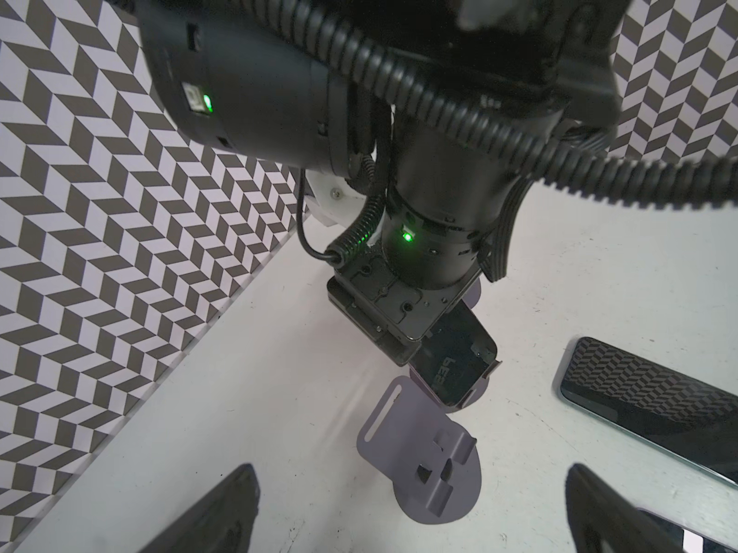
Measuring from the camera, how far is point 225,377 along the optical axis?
42.4cm

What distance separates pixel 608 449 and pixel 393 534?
19.9cm

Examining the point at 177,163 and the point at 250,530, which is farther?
the point at 177,163

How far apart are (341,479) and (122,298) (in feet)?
1.153

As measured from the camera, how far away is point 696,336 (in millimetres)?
261

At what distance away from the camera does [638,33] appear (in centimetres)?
39.3

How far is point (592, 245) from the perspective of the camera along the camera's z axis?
360 millimetres

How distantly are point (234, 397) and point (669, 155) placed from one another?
714 mm

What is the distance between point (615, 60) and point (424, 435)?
1.773ft

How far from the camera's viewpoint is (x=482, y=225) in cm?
12.9

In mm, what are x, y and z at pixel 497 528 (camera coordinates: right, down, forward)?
(105, 194, 230)

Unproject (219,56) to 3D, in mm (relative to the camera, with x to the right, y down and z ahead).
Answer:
(-40, -56, 97)

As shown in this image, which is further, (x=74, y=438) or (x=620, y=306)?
(x=74, y=438)

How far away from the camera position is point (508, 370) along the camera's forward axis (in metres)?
0.304

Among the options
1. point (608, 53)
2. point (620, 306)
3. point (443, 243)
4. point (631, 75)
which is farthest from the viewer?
point (631, 75)

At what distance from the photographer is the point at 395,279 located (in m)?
0.181

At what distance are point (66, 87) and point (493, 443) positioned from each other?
53.0 cm

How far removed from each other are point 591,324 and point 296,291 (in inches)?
15.16

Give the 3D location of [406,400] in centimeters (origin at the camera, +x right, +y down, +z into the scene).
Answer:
(2.9, 8.5, 21.7)

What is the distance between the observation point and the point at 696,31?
0.359 metres

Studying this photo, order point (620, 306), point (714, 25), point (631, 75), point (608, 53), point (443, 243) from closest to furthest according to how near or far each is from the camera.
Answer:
point (608, 53) → point (443, 243) → point (620, 306) → point (714, 25) → point (631, 75)

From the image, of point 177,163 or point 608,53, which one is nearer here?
point 608,53

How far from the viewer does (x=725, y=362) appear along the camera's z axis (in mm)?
240
